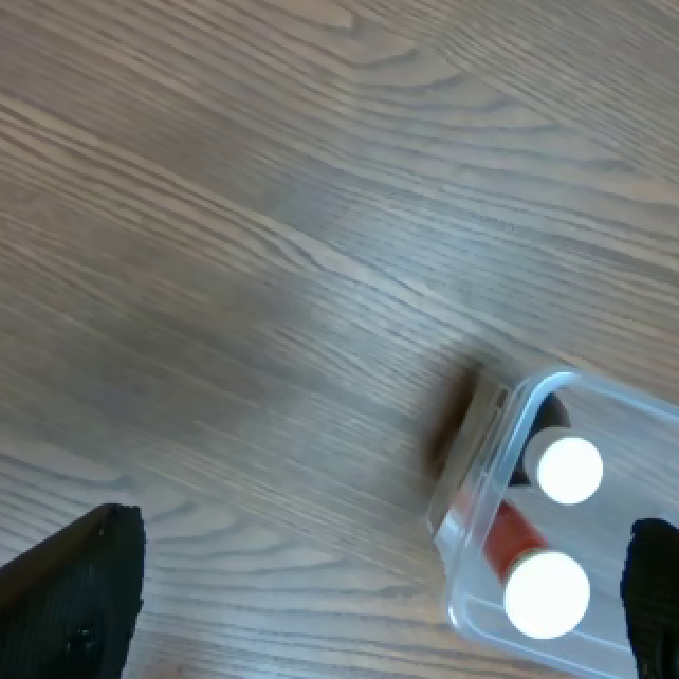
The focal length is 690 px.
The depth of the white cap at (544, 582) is 27.0 cm.
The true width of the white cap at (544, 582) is 3.4 cm.
